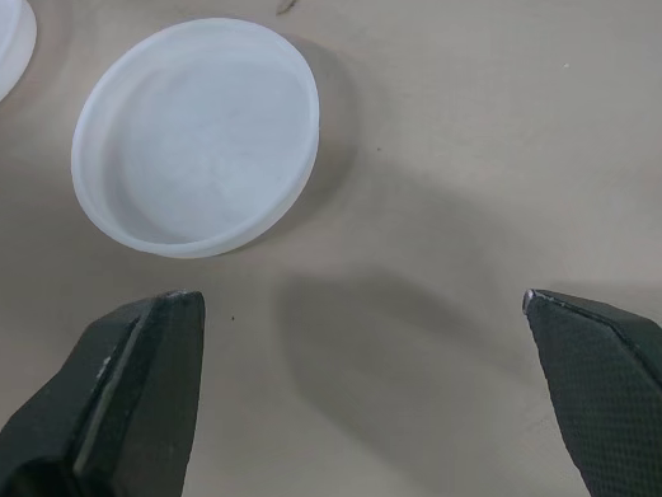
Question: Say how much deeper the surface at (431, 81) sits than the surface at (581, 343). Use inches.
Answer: Close to 1.8 in.

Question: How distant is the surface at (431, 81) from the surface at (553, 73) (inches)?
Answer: The distance is about 1.1 in.

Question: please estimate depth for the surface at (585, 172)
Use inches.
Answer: Approximately 4.5 in.

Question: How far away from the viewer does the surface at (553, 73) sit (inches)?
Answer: Somewhere near 4.8 in.

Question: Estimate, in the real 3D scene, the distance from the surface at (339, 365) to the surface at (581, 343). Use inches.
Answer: Roughly 1.9 in.

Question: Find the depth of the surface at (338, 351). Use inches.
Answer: About 4.4 in.

